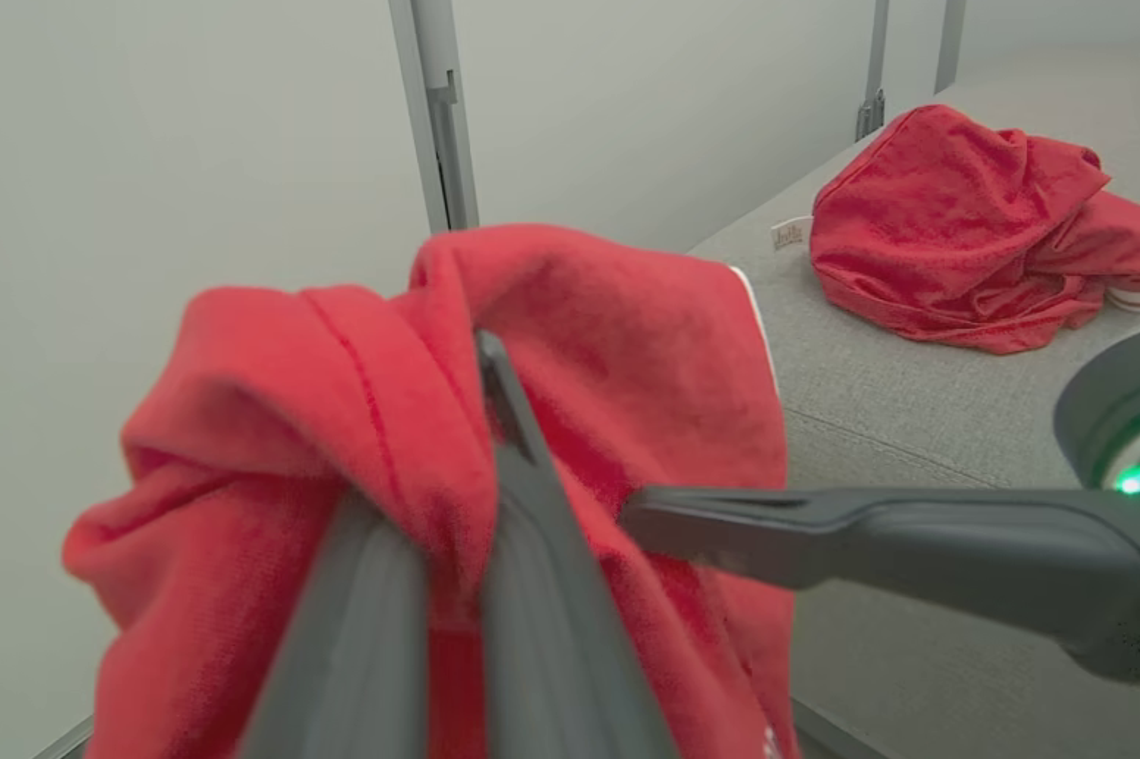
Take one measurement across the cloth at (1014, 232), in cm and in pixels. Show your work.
Actual span ≈ 13.4 cm
Edge pixels: (980, 348), (1043, 139)
Span in the image = √((1043 − 980)² + (348 − 139)²) = 218 px
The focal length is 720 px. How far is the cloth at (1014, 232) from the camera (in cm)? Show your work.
Depth = focal length × actual span / span in the image = 720 × 13.4 / 218 = 44.3 cm
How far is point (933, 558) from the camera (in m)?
0.100
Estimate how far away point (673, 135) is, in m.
1.049
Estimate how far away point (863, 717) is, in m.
0.456
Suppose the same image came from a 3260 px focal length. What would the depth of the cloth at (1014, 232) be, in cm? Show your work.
Depth = focal length × actual span / span in the image = 3260 × 13.4 / 218 = 200.4 cm
